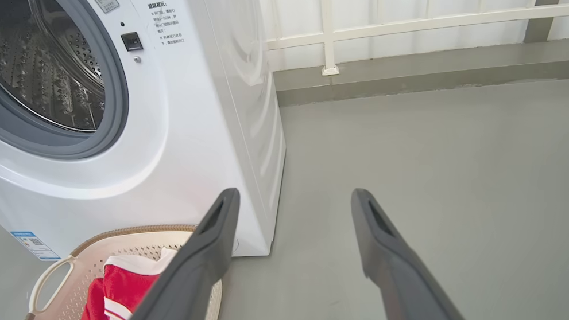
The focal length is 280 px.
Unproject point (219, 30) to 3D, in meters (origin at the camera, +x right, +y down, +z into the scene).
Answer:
(-0.093, -0.185, 0.394)

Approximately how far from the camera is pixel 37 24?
2.056 feet

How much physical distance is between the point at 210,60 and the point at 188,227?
32.2cm

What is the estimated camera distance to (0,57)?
0.524 metres

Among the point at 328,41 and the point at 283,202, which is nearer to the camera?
the point at 283,202

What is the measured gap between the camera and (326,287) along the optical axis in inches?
20.95

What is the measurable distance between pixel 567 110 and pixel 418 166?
0.523 metres

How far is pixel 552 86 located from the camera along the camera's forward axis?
0.932 m

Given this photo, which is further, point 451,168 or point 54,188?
point 451,168

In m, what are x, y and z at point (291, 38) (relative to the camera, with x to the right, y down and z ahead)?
(0.027, -0.508, 1.159)

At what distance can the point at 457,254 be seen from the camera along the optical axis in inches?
21.08

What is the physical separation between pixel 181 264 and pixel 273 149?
630mm

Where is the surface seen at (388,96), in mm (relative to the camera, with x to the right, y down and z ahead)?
(402, -244, 1078)

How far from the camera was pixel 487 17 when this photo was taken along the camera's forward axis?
1056 millimetres

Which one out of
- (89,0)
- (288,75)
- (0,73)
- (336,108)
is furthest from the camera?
(288,75)

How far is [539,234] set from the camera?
532 mm

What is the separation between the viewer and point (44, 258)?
2.234ft

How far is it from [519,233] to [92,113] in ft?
3.254

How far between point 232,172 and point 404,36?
114.0 centimetres

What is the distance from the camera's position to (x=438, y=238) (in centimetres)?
57.1

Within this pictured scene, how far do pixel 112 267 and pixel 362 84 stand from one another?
98.6 centimetres

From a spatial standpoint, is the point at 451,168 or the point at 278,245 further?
the point at 451,168

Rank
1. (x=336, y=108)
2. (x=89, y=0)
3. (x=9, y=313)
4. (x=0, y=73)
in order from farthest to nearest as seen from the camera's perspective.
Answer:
(x=336, y=108)
(x=9, y=313)
(x=0, y=73)
(x=89, y=0)
